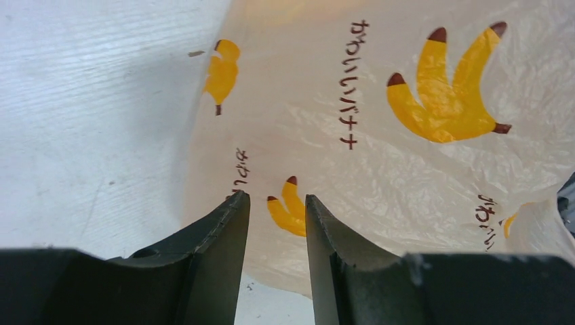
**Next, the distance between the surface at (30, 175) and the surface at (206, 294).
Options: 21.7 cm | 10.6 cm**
21.7 cm

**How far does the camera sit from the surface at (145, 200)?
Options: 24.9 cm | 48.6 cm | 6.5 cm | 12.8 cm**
24.9 cm

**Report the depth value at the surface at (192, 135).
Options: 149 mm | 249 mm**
249 mm

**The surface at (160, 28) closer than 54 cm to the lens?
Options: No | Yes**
Yes

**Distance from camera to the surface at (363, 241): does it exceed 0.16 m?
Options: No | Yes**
No

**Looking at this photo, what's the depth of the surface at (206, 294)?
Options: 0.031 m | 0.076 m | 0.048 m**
0.076 m

